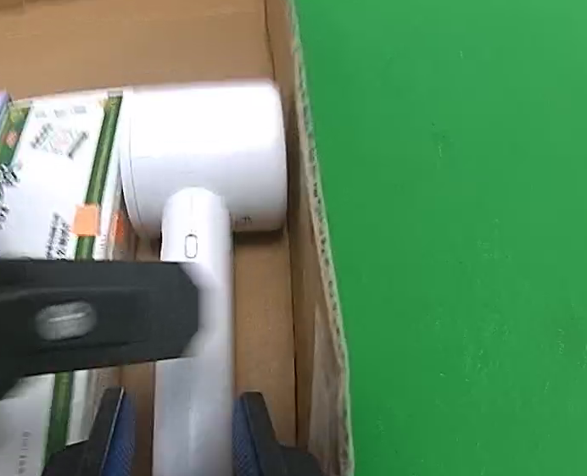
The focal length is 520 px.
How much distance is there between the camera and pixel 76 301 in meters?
0.085

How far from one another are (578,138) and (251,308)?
0.763 ft

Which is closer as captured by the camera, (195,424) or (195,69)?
(195,424)

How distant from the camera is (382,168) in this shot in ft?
0.847

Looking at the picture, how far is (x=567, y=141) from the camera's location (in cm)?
28.2

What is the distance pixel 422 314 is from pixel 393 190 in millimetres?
65

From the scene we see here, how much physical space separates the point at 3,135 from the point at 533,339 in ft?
0.821

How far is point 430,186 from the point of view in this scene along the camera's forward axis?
25.4 cm

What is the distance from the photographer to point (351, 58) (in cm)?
30.5

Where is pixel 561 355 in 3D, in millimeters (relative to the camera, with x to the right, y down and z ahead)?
(125, 50, 210)

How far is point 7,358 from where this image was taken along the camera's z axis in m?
0.074

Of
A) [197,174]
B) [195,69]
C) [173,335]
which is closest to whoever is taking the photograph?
[173,335]

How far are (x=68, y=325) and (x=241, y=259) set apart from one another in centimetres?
12.6

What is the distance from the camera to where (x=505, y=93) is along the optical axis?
299 millimetres

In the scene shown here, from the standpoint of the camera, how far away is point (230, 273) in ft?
0.568

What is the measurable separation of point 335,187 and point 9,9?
0.897ft

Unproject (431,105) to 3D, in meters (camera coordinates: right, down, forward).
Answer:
(0.082, -0.076, 0.287)

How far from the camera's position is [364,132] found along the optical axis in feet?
0.888

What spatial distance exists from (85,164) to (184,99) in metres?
0.046

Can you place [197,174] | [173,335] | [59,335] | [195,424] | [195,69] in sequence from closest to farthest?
[59,335] → [173,335] → [195,424] → [197,174] → [195,69]

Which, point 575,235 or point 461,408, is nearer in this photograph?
point 461,408

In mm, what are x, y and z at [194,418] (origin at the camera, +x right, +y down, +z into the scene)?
(-27, 51, 138)

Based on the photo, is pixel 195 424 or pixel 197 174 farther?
pixel 197 174
